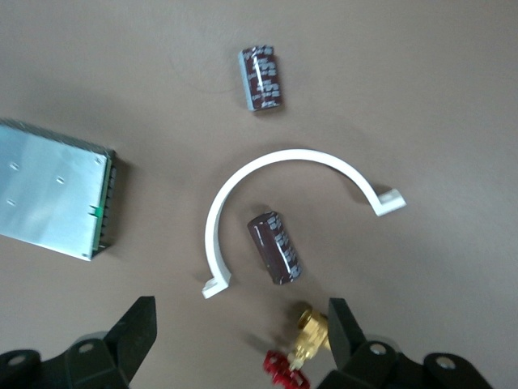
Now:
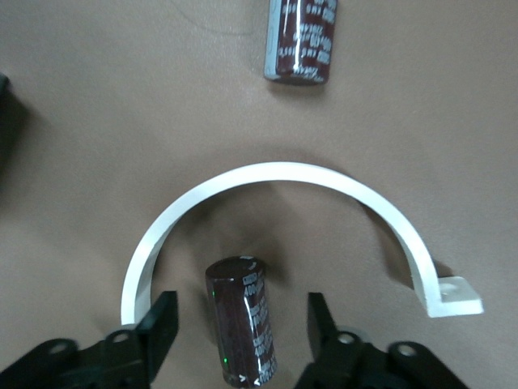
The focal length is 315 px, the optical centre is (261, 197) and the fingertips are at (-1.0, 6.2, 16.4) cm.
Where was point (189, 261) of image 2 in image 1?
[236, 224]
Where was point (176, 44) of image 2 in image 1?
[197, 105]
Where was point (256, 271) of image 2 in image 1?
[274, 216]
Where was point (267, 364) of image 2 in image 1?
[294, 267]
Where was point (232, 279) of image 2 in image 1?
[262, 223]
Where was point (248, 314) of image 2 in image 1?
[275, 240]
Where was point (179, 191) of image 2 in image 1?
[220, 184]
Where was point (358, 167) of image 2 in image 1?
[317, 143]
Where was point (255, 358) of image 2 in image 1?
[286, 264]
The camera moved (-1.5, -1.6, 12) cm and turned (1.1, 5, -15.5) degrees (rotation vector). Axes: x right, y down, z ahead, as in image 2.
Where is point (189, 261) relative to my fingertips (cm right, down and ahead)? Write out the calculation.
Match in image 1: (236, 224)
Lens distortion: small
Without the rotation = (236, 224) rotated by (-1.1, -5, 15.5) degrees = (201, 219)
Parallax in y = 219 - 261 = -42 px
Pixels from centre = 219 - 197 = 22 px
Depth = (focal length · move down - pixels from centre · move ahead) / parallax = (315 · (-1.6) - 22 · 12) / (-42) = (-504 - 264) / (-42) = -768 / (-42) = 18.3 cm
Right of the camera = (x - centre x) · depth / focal length = (189 - 261) · 18.3 / 315 = -4.2 cm
Down from the camera = (y - centre y) · depth / focal length = (261 - 197) · 18.3 / 315 = 3.7 cm
Offset = (right, down, depth) - fingertips = (-4.2, 3.7, 18.3) - (-1.0, 6.2, 16.4) = (-3.2, -2.5, 1.9) cm
Between the fingers? no
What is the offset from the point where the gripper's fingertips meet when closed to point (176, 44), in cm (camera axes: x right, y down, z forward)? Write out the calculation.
Match in image 1: (197, 105)
Lens distortion: small
Without the rotation = (197, 105) rotated by (-1.1, -5, 15.5) degrees = (195, 92)
Parallax in y = 92 - 44 = 48 px
Pixels from centre = 92 - 197 = -105 px
Depth = (focal length · move down - pixels from centre · move ahead) / parallax = (315 · (-1.6) - (-105) · 12) / 48 = (-504 - (-1260)) / 48 = 756 / 48 = 15.8 cm
Right of the camera = (x - centre x) · depth / focal length = (176 - 261) · 15.8 / 315 = -4.3 cm
Down from the camera = (y - centre y) · depth / focal length = (44 - 197) · 15.8 / 315 = -7.7 cm
Offset = (right, down, depth) - fingertips = (-4.3, -7.7, 15.8) - (-1.0, 6.2, 16.4) = (-3.3, -13.9, -0.6) cm
Between the fingers? no
